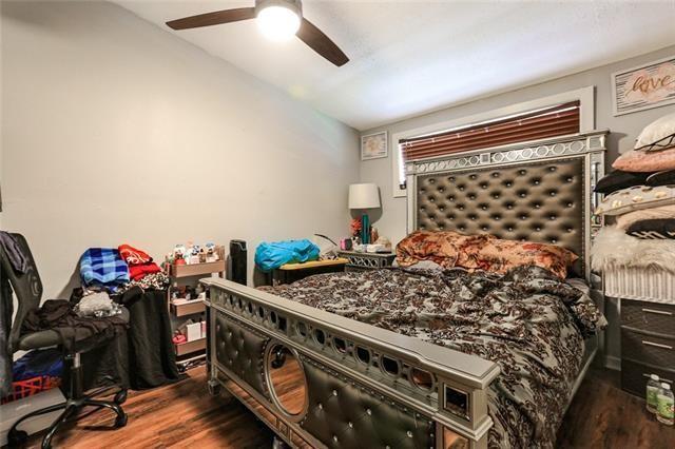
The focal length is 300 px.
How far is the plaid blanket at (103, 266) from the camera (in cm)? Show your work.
Opposite edges: (78, 268), (128, 268)
True size ≈ 32.6 cm
Size in pixels = 128 − 78 = 50 px
Distance = focal length × true size ÷ size in pixels = 300 × 32.6 ÷ 50 = 195.6 cm
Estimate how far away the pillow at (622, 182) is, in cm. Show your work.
Opposite edges: (594, 188), (650, 173)
True size ≈ 36.9 cm
Size in pixels = √((650 − 594)² + (188 − 173)²) = 58 px
Distance = focal length × true size ÷ size in pixels = 300 × 36.9 ÷ 58 = 190.9 cm
